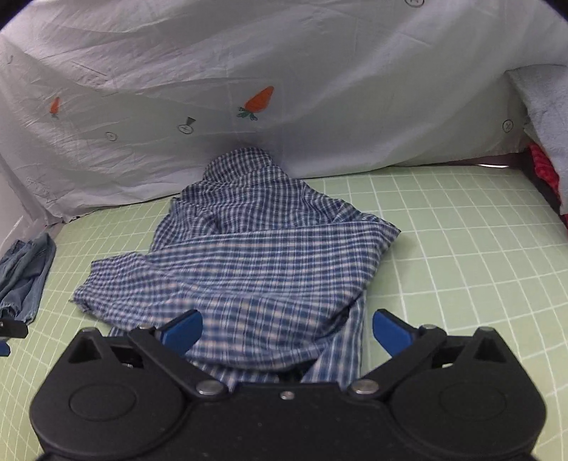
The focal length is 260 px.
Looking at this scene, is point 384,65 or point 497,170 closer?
point 384,65

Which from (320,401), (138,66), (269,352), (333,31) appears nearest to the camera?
(320,401)

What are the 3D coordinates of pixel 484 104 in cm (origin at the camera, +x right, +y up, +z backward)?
(30.4, 22.4, -28.9)

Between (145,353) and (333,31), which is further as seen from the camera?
(333,31)

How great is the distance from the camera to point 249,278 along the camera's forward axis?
0.249 m

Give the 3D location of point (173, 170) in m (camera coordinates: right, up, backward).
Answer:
(-0.229, 0.148, -0.470)

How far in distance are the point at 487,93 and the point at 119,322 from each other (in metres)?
0.577

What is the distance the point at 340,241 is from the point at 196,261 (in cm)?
15.6

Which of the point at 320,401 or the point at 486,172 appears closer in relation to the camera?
the point at 320,401

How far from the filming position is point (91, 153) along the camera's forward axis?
43.3cm

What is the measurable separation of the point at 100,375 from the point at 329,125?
394 millimetres

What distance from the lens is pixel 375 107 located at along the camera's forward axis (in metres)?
0.328

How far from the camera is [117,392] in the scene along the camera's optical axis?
0.150ft

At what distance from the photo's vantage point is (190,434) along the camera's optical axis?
0.130 ft

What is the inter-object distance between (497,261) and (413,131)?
22.9 centimetres

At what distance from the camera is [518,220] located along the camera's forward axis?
0.283 m

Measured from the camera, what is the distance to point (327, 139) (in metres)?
0.384

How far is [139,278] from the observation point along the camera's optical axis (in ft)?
0.846

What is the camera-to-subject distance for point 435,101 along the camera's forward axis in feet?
0.991

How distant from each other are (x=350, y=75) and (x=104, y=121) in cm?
44.0

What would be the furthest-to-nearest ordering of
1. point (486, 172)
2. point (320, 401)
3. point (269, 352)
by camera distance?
point (486, 172), point (269, 352), point (320, 401)

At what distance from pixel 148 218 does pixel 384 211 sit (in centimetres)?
40.8

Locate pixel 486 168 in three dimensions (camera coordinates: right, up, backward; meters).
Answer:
(0.365, 0.145, -0.382)
